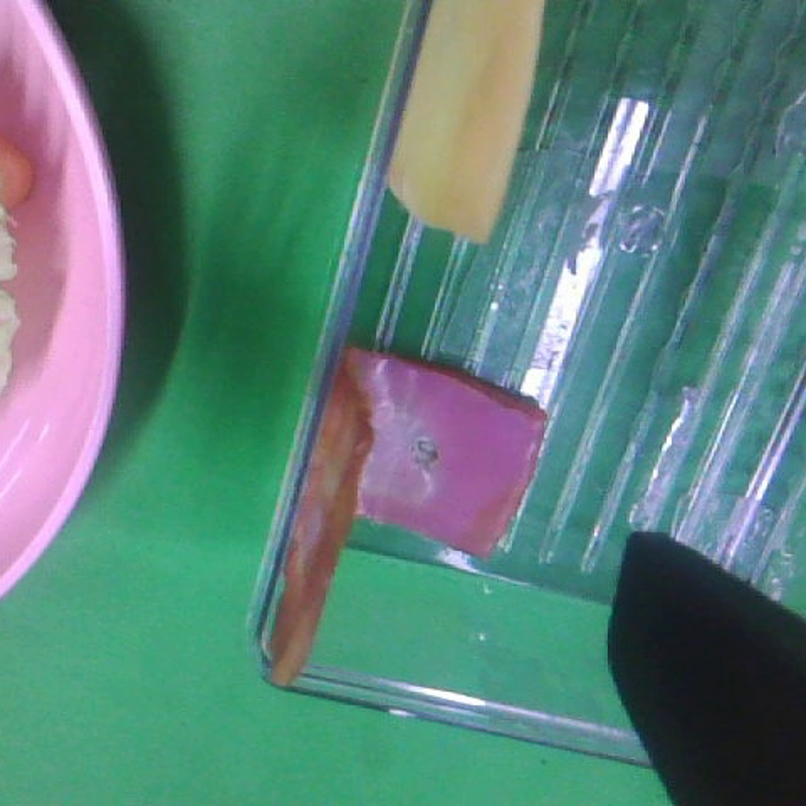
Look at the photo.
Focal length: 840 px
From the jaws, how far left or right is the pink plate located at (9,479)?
Around 66 mm to the left.
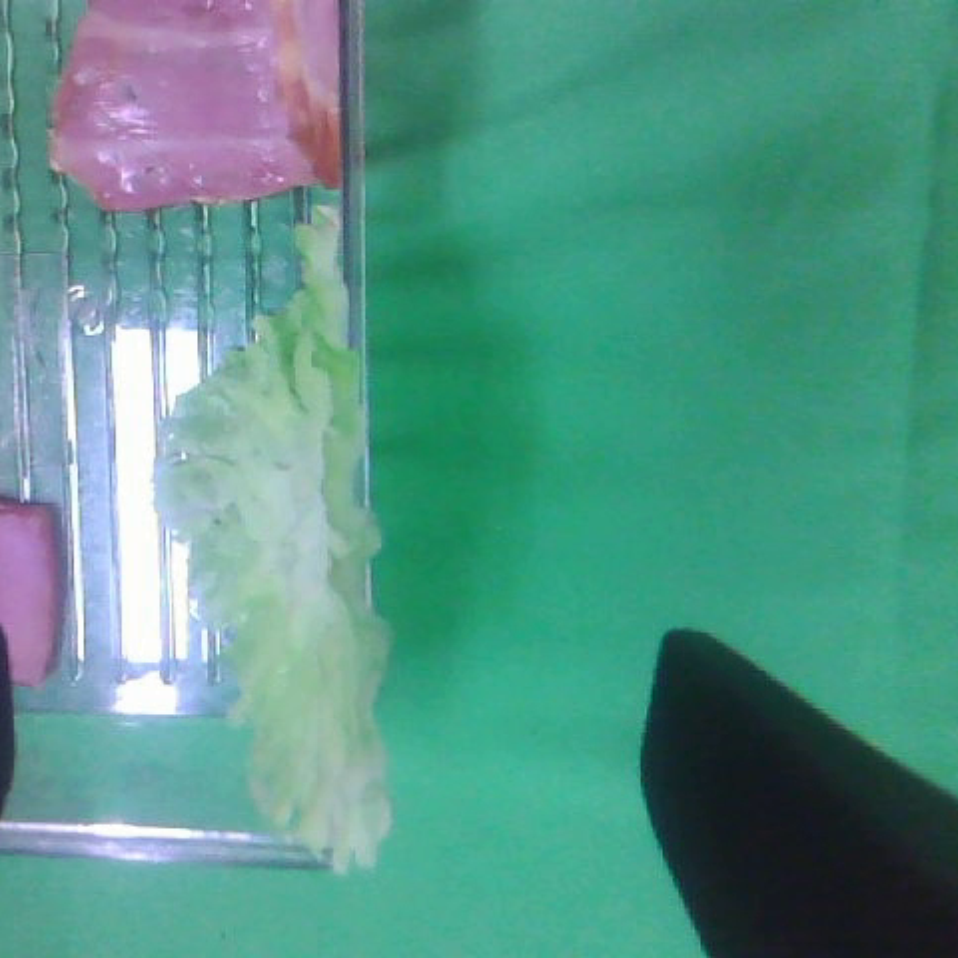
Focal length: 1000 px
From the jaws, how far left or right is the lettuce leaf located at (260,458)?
Around 14 mm to the left.
